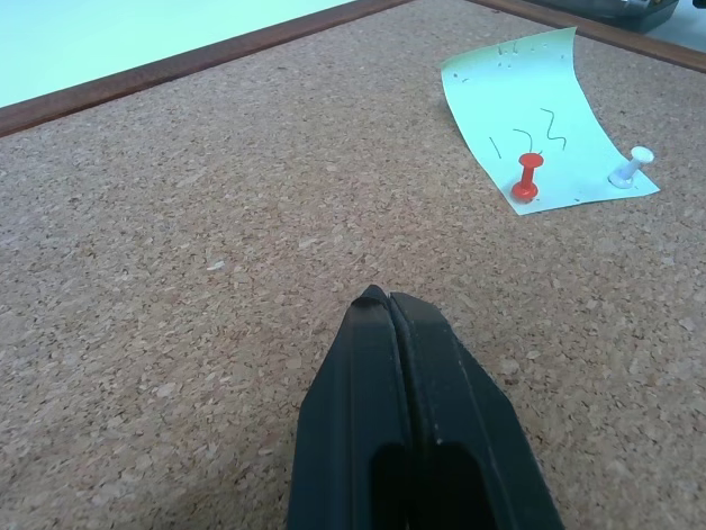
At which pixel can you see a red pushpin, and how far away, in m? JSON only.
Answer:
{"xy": [527, 179], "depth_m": 0.135}

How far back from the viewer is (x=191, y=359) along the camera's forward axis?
0.326ft

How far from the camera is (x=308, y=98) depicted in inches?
7.08

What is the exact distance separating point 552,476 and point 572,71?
6.16 inches

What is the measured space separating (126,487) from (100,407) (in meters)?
0.02

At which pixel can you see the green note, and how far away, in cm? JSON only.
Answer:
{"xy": [542, 120], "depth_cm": 16.9}

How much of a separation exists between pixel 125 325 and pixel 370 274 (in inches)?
2.43

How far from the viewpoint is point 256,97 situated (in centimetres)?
18.0

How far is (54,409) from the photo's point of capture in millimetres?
91

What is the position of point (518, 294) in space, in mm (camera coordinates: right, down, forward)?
(43, 8, 114)

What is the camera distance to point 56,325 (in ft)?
0.34

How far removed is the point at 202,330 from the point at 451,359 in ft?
0.20

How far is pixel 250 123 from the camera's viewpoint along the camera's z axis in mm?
167

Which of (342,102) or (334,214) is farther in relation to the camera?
(342,102)

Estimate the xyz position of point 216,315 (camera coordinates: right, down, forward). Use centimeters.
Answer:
(-3.3, 1.2, 10.8)

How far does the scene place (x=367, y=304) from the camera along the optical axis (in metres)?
0.09

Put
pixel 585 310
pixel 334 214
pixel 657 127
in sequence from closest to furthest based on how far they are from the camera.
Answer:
pixel 585 310 → pixel 334 214 → pixel 657 127

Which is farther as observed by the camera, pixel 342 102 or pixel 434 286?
pixel 342 102

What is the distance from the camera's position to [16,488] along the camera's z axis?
8.1 cm
